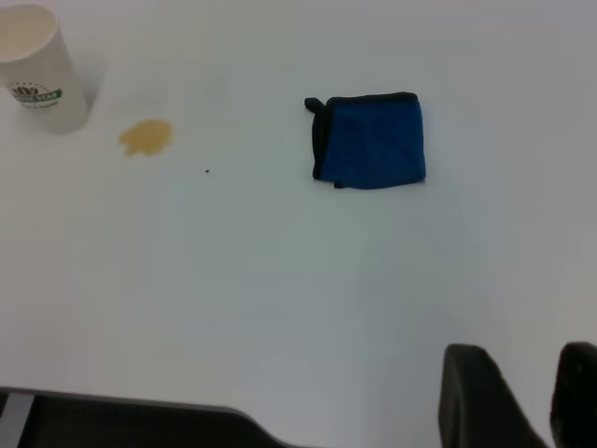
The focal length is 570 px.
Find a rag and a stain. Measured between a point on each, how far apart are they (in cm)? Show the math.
Rag: pixel (370, 140), depth ≈ 58.7 cm
Stain: pixel (147, 138), depth ≈ 62.2 cm
Offset in the image plane ≈ 23.9 cm
Depth offset = 62.2 - 58.7 = 3.5 cm
Distance = √(offset in the image plane² + depth offset²) = √(23.9² + 3.5²) = 24.2 cm
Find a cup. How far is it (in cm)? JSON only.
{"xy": [36, 69], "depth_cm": 54.4}
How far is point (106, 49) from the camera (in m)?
0.693
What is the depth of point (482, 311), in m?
0.502
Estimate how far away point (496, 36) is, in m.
0.663
